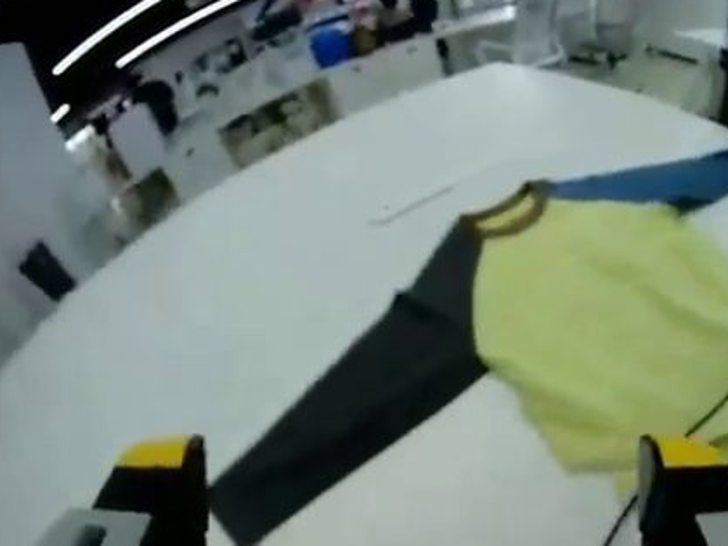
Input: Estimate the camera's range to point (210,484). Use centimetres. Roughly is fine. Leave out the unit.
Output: 32
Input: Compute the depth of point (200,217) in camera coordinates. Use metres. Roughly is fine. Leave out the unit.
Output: 0.88
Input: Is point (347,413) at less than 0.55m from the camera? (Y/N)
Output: Y
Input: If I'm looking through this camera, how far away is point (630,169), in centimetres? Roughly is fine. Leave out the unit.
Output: 46
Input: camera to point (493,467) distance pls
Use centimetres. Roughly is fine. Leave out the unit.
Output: 25
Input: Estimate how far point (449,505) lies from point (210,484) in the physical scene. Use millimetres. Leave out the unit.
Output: 252
